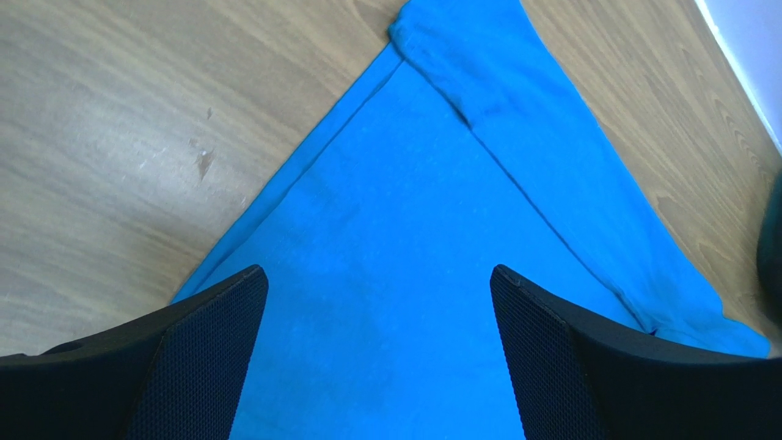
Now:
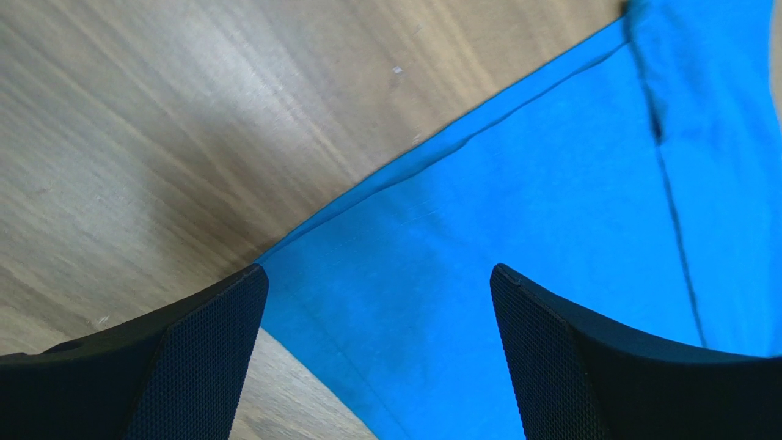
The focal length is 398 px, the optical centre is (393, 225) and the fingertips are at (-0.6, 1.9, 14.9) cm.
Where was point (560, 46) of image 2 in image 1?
[348, 84]
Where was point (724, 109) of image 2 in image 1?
[512, 84]
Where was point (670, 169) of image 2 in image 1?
[489, 144]
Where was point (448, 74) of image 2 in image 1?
[252, 140]
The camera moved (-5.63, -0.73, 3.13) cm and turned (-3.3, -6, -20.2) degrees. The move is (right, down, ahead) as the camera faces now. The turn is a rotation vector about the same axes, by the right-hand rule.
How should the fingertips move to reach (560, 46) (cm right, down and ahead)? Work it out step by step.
In image 1: (348, 84)
Lens distortion: small
Corrected for the turn = (348, 84) rotated by (3.3, 6, 20.2) degrees = (445, 58)
Disparity in x = 445 - 560 = -115 px
Pixels from centre = 445 - 393 = 52 px
Depth = (focal length * move right - pixels from centre * move ahead) / disparity = (398 * (-5.63) - 52 * 3.13) / (-115) = (-2240.74 - 162.76) / (-115) = -2403.5 / (-115) = 20.9 cm
Right of the camera: about 8.9 cm
Down from the camera: about -9.5 cm
Offset = (right, down, depth) - fingertips = (8.9, -9.5, 20.9) - (-0.6, 1.9, 14.9) = (9.5, -11.4, 6.0) cm
Between the fingers? no
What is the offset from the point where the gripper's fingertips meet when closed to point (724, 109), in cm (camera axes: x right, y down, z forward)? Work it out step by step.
In image 1: (512, 84)
Lens distortion: small
Corrected for the turn = (512, 84) rotated by (3.3, 6, 20.2) degrees = (610, 112)
Disparity in x = 610 - 724 = -114 px
Pixels from centre = 610 - 393 = 217 px
Depth = (focal length * move right - pixels from centre * move ahead) / disparity = (398 * (-5.63) - 217 * 3.13) / (-114) = (-2240.74 - 679.21) / (-114) = -2919.95 / (-114) = 25.6 cm
Right of the camera: about 21.6 cm
Down from the camera: about -7.6 cm
Offset = (right, down, depth) - fingertips = (21.6, -7.6, 25.6) - (-0.6, 1.9, 14.9) = (22.2, -9.5, 10.7) cm
Between the fingers? no
